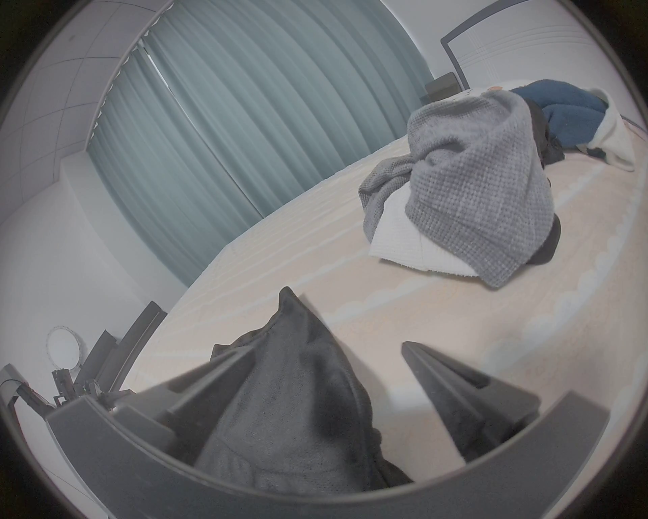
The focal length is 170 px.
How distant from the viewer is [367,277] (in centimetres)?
16.6

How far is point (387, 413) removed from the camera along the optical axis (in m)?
0.073

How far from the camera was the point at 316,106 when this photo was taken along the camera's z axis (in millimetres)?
938

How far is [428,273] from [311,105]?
132.5 cm

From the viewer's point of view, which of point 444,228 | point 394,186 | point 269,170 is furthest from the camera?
point 269,170

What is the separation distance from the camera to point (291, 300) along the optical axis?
0.557ft

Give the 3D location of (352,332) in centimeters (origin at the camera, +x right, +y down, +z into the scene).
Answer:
(2.2, 5.6, 12.9)

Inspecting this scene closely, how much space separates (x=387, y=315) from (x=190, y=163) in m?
1.787

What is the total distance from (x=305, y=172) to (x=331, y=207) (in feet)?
3.117

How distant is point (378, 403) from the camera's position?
0.263 ft

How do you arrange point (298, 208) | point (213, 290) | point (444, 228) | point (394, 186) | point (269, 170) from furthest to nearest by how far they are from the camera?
point (269, 170) > point (298, 208) > point (213, 290) > point (394, 186) > point (444, 228)

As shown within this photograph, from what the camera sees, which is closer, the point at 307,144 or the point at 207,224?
the point at 307,144

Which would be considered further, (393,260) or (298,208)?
(298,208)

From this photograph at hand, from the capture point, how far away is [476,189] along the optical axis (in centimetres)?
7.1

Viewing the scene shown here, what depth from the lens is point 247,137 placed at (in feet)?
3.457

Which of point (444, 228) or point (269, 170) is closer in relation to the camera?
point (444, 228)

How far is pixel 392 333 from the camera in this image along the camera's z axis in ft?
0.362

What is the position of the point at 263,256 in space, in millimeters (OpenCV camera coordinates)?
(-149, -8, 421)

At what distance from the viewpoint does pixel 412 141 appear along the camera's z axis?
5.39 inches

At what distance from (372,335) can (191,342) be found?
1.200ft

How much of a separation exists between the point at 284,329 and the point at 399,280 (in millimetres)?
111

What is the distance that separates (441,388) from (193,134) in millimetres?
1801

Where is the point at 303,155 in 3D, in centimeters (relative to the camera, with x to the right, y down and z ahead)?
(-14.5, -74.6, 113.1)
